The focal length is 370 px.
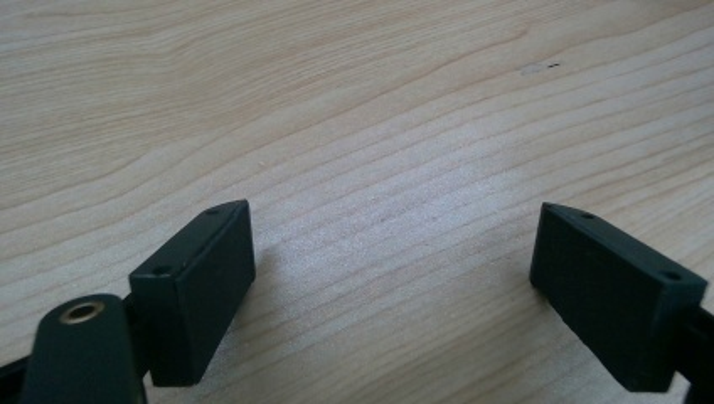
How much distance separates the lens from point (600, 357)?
0.068m

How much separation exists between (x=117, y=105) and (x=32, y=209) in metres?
0.045

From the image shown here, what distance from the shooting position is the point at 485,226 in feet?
0.367

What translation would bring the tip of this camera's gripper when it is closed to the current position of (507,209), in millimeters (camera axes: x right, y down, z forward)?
(38, -5, 1)

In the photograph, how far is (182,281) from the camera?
0.208 feet

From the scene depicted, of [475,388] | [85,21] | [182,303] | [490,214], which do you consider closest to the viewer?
[182,303]

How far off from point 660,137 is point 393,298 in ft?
0.365

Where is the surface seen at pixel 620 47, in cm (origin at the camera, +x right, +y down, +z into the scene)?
(10.8, -6.3, 14.8)

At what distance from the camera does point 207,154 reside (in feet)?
0.404

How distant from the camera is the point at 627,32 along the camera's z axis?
15.2cm

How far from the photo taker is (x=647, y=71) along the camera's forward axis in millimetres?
142

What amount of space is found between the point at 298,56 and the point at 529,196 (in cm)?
10.1

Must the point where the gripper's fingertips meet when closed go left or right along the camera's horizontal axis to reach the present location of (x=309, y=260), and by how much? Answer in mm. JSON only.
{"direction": "left", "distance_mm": 24}

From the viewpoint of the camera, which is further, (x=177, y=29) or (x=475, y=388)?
(x=177, y=29)

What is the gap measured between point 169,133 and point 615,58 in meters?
0.174

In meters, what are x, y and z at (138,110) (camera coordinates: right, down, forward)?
(-0.079, -0.034, 0.132)

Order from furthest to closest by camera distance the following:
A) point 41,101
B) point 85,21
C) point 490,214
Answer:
point 85,21 → point 41,101 → point 490,214

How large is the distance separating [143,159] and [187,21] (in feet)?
0.233

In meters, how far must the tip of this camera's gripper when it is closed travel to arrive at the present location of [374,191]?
0.012

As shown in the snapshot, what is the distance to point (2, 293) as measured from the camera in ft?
0.333

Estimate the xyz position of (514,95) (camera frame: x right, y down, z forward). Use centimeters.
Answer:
(5.9, -4.0, 13.6)

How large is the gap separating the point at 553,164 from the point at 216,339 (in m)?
0.113

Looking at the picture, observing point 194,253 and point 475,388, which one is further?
point 475,388

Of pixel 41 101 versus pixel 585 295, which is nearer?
pixel 585 295

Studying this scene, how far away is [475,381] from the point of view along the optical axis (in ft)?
0.302

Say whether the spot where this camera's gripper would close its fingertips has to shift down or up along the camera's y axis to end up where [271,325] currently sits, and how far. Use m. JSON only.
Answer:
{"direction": "down", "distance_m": 0.026}

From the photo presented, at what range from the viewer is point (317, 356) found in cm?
9.5
